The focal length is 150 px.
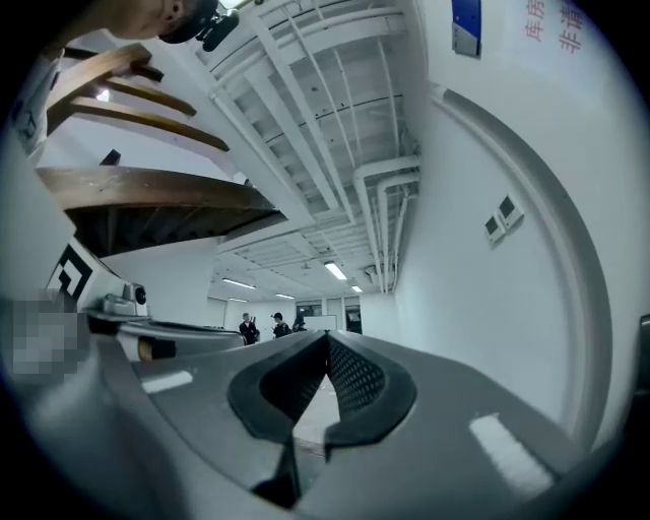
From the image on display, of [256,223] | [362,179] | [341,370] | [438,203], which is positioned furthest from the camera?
[256,223]

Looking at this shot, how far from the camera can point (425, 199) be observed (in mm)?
1041

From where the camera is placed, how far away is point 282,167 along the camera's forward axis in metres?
1.257

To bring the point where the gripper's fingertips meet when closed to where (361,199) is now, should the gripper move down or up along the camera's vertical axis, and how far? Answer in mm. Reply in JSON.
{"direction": "up", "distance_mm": 519}

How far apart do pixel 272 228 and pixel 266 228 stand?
7.7 centimetres

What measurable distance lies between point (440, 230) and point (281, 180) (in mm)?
1253

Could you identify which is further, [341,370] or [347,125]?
[347,125]

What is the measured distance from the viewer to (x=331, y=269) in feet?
9.514

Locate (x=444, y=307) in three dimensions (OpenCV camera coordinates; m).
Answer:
(0.856, 0.397, 0.966)

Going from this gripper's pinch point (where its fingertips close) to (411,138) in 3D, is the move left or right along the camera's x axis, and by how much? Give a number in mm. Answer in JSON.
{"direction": "right", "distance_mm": 606}

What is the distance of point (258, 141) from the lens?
3.025ft

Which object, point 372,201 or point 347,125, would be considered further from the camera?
point 372,201

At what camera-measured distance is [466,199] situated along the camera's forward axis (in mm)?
528

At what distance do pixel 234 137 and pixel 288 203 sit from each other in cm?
74.8

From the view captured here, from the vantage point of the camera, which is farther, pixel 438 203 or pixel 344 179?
pixel 344 179

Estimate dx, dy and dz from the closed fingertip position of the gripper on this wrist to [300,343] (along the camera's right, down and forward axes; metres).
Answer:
(-0.011, 0.002, -0.021)

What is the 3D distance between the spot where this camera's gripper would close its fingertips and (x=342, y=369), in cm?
3.4

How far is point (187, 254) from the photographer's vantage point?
1.542 m

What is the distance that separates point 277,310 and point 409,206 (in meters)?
3.695

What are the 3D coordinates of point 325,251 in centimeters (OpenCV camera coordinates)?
(-8.5, -5.7, 280.9)

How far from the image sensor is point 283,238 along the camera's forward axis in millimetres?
2000

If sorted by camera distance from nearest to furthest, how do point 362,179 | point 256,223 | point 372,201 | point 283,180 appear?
point 362,179, point 283,180, point 372,201, point 256,223

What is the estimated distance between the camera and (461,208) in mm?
589

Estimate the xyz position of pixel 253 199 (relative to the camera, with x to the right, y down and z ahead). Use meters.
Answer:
(-0.644, -0.460, 1.171)

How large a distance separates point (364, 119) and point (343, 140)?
0.235m

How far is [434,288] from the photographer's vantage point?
3.812 feet

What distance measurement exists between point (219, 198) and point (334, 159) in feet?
3.228
